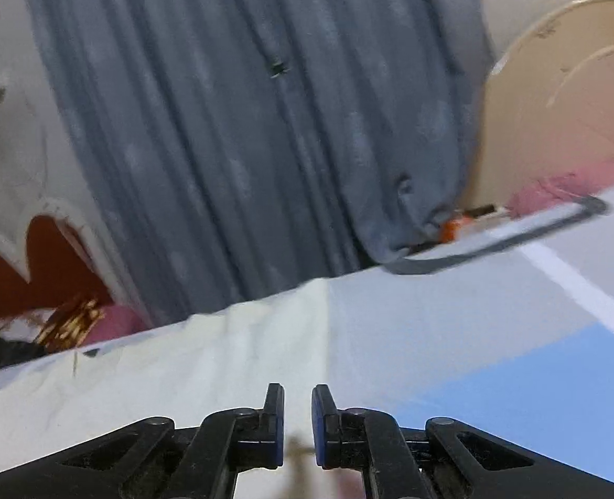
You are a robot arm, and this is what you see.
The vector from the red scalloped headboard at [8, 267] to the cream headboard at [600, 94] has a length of 2342 mm.
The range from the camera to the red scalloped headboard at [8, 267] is 1220 mm.
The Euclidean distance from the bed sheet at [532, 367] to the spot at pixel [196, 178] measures 1072 mm.
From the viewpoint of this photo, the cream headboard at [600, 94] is 1025 mm away.
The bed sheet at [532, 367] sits 184 mm from the camera.
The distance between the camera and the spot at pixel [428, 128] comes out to 1032 mm.
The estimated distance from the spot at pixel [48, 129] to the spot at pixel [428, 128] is 1270 mm.
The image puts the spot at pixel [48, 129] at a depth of 1131 mm.
